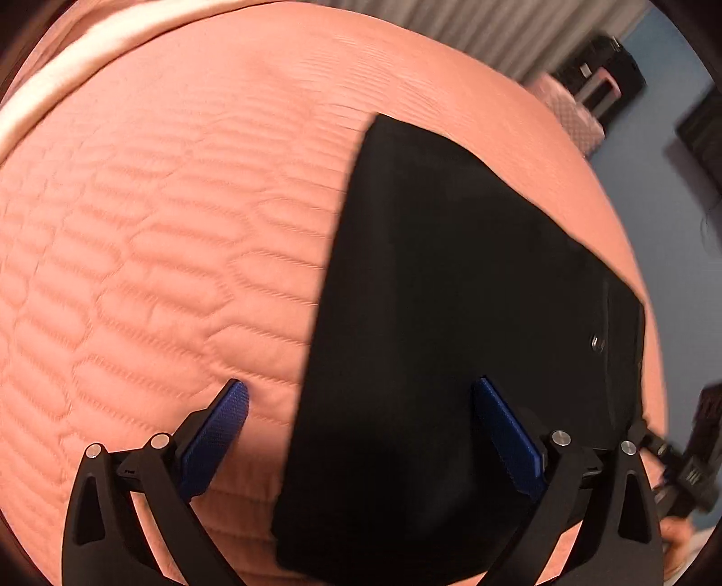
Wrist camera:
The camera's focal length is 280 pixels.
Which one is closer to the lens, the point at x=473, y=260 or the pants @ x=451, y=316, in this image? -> the pants @ x=451, y=316
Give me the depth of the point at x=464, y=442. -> about 12.4 cm
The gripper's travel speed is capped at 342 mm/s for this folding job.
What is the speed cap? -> 342 mm/s
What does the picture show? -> A gripper with blue pads is held over a folded black garment on a quilted, peach-pink bed cover.
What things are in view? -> Black garment, pink quilted cover, grippers, luggage, part of a hand
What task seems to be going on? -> A piece of clothing seems to be getting folded on a bed.
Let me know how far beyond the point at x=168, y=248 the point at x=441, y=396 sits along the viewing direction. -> about 2.8 cm
